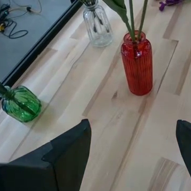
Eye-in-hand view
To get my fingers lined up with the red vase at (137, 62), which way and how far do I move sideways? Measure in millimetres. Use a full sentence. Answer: Compared with the fingertips, the red vase at (137, 62) sits off to the side by 20 millimetres right.
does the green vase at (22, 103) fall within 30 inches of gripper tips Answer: yes
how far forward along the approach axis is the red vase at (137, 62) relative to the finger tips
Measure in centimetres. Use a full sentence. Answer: Along the tool axis, the red vase at (137, 62) sits beyond the tool tip by 19.2 centimetres.
